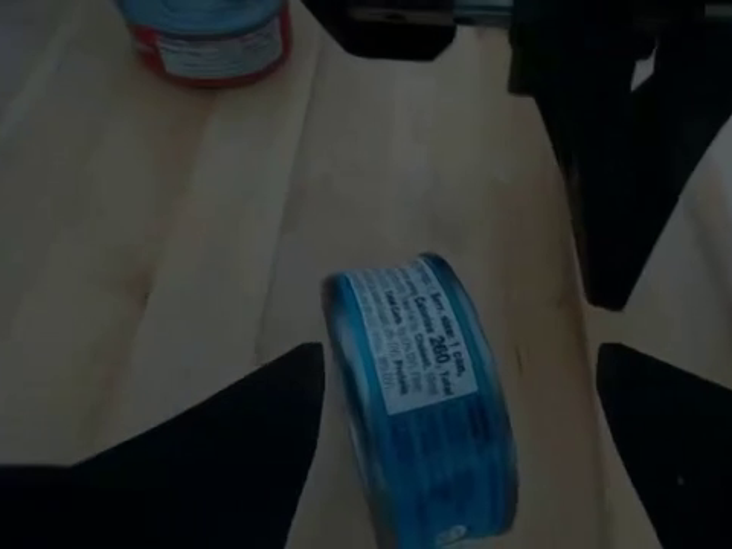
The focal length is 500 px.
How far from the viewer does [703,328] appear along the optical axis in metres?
0.21

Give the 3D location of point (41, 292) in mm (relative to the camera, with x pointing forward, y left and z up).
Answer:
(208, 127, -7)

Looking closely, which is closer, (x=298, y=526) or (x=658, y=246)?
(x=298, y=526)

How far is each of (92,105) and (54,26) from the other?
67mm

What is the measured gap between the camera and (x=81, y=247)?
21.8 centimetres

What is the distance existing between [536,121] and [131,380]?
233 millimetres

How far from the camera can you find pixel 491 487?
0.11 m

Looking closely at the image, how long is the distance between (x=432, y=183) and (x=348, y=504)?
5.87 inches

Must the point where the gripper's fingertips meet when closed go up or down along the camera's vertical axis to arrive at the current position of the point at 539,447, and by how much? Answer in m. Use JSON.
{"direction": "down", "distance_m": 0.047}

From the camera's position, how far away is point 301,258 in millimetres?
220

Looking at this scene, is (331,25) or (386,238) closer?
(331,25)

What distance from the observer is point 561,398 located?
0.19 metres

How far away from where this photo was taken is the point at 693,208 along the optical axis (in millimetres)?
243

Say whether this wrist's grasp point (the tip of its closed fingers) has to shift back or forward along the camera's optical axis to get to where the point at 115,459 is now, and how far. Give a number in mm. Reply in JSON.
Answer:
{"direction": "back", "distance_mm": 47}

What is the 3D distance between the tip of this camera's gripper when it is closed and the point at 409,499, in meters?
0.03

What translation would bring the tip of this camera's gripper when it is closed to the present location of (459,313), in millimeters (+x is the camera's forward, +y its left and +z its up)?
(11, -1, 10)

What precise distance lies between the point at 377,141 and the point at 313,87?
0.165 ft

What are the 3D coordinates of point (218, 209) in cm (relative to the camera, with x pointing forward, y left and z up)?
(23.0, 6.5, 2.9)

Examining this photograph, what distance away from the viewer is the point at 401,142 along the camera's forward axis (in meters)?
0.26

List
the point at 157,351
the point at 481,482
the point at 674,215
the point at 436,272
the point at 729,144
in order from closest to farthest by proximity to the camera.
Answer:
the point at 481,482
the point at 436,272
the point at 157,351
the point at 674,215
the point at 729,144

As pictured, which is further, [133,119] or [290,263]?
[133,119]

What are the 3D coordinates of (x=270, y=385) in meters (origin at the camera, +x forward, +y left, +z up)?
(0.083, 0.015, -0.018)

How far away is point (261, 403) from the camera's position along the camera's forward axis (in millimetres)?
76

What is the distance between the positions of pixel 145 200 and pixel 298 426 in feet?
0.58

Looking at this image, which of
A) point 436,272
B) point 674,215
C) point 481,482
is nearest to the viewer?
point 481,482

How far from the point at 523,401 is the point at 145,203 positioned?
18.4cm

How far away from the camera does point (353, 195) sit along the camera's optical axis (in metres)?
0.24
